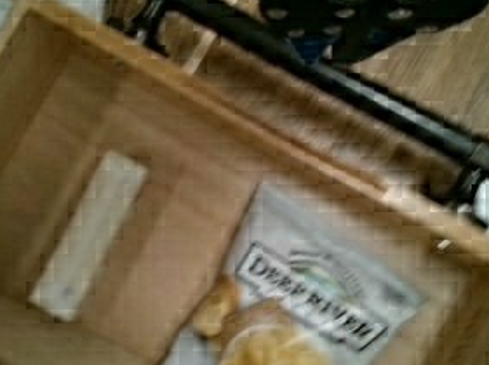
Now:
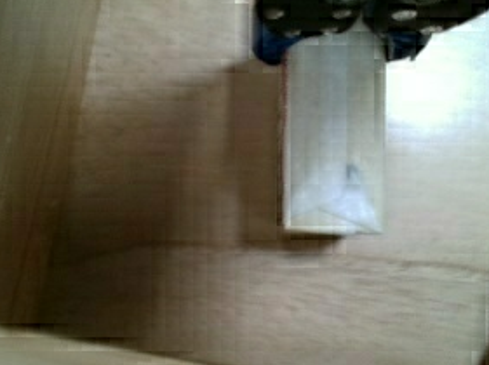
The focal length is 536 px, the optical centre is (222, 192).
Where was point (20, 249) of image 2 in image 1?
out of view
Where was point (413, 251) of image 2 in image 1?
[113, 336]
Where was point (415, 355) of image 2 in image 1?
out of view
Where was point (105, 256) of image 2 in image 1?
out of view
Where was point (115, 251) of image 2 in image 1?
out of view
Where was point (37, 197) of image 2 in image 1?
out of view
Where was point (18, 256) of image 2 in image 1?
out of view
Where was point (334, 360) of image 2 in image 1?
out of view
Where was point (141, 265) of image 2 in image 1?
out of view
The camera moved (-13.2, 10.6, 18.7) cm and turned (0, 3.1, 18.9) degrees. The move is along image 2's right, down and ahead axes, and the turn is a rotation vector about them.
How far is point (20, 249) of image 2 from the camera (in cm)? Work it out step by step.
Match in image 1: out of view, so can't triangulate
Depth by eye ≈ 17.0 cm
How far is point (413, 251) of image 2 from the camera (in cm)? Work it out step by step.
Match in image 1: (113, 336)
Lens distortion: small
Corrected for the turn = (113, 336) rotated by (0, -3.1, -18.9) degrees = (136, 370)
Parallax in x = 136 - 413 = -277 px
Pixels from centre = 136 - 222 = -86 px
Depth = (focal length * move right - pixels from centre * move ahead) / parallax = (536 * (-13.2) - (-86) * 18.7) / (-277) = (-7075.2 - (-1608.2)) / (-277) = -5467 / (-277) = 19.7 cm
